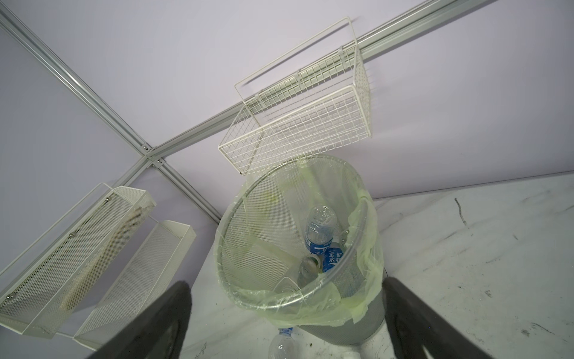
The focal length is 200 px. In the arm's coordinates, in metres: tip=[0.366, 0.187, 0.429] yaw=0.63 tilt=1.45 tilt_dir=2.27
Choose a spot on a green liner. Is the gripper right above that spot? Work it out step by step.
Green liner: at (366, 248)
Going straight down, the gripper lands: below the image
Error right in the image ≈ 0.031 m
Error up in the image ≈ 0.104 m
Image right, in the arm's axes = (cos(yaw), sin(yaw)) = (cos(0.63), sin(0.63)) = (0.808, 0.589)
Image up, in the arm's axes = (-sin(yaw), cos(yaw)) = (-0.589, 0.808)
Move = error right × image right + error up × image up = 0.031 × (0.808, 0.589) + 0.104 × (-0.589, 0.808) = (-0.036, 0.102) m
Goal = tip + move = (0.366, 0.187) + (-0.036, 0.102) = (0.330, 0.289) m
Distance to move = √((-0.036)² + 0.102²) = 0.108 m
Lined up (within 0.02 m)? 0.108 ≥ 0.02, so no
